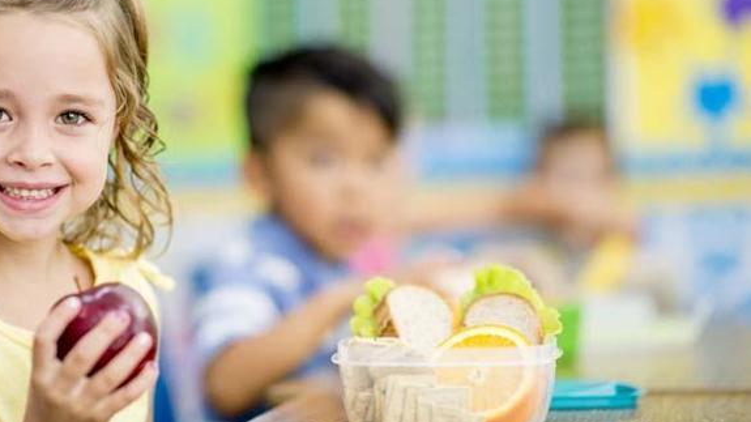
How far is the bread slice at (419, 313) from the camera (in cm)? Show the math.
Opposite edges: (387, 316), (453, 316)
Physical size: about 4.0 cm
Size in the image = 453 - 387 = 66 px
Focal length: about 2650 px
Distance = focal length * physical size / size in the image = 2650 * 4.0 / 66 = 160.6 cm
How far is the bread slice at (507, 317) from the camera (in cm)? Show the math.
Opposite edges: (464, 312), (542, 331)
Physical size: about 4.8 cm
Size in the image = sqrt((542 - 464)^2 + (331 - 312)^2) = 80 px
Distance = focal length * physical size / size in the image = 2650 * 4.8 / 80 = 159.0 cm
